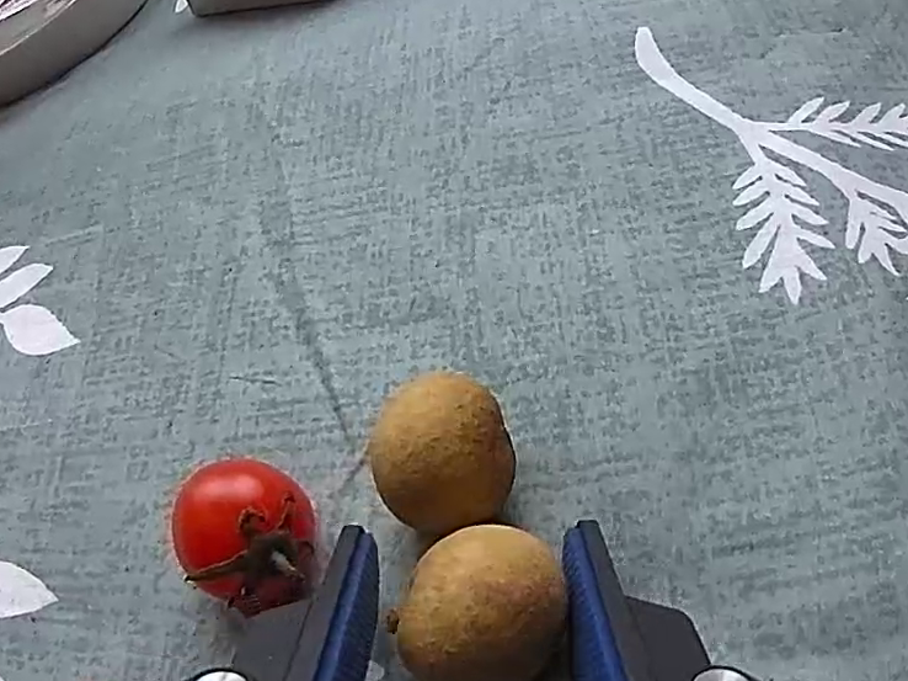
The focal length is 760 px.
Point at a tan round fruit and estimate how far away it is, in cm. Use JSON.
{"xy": [479, 621], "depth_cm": 10.3}
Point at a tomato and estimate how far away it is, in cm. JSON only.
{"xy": [240, 521], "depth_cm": 12.4}
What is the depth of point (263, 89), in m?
0.249
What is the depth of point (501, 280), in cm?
17.1
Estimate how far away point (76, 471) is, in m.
0.169
